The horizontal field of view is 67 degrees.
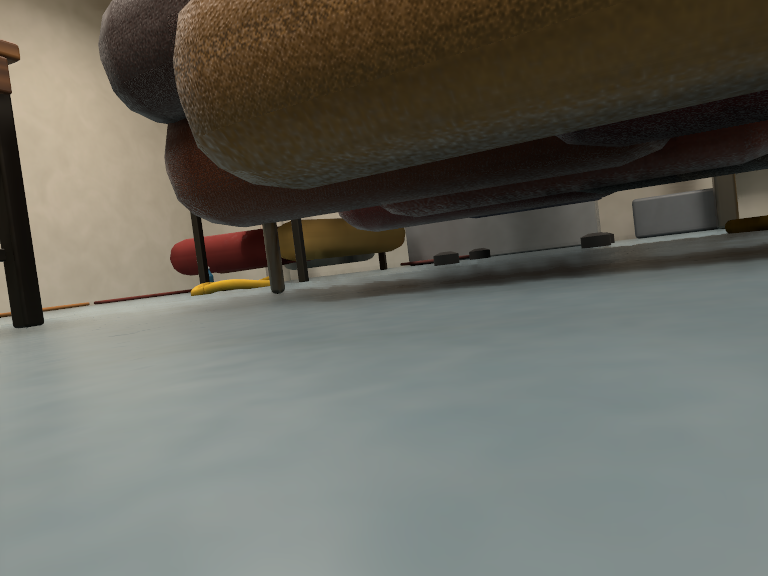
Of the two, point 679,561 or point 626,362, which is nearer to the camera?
point 679,561

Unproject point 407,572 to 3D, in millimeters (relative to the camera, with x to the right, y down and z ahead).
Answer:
(5, 58, 118)

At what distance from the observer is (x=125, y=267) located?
21.956 feet

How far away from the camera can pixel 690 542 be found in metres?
0.116

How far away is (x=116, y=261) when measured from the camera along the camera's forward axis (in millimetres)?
6584

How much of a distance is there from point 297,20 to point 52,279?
579.9 cm

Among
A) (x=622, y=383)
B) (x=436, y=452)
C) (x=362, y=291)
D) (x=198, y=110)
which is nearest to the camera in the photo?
(x=436, y=452)

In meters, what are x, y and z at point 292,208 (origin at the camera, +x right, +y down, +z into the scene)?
(-0.306, -0.266, 1.938)

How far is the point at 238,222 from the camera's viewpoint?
206.6cm

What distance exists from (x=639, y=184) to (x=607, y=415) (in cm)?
264.0

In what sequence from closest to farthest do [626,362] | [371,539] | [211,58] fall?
[371,539] < [626,362] < [211,58]

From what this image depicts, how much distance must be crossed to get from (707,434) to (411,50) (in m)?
0.873

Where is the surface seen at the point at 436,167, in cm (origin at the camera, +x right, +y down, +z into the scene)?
(15.3, -35.2, 169.4)

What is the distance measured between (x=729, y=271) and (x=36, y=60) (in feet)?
22.735

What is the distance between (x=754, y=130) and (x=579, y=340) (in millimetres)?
1963

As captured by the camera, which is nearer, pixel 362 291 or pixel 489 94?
pixel 489 94

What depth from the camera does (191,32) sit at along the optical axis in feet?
3.813

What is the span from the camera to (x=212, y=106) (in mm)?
1156

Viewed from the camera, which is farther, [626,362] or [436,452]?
[626,362]

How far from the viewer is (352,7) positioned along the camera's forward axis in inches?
37.54

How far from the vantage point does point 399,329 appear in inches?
21.32

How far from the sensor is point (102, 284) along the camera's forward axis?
638.1 cm

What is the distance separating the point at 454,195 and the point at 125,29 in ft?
4.394
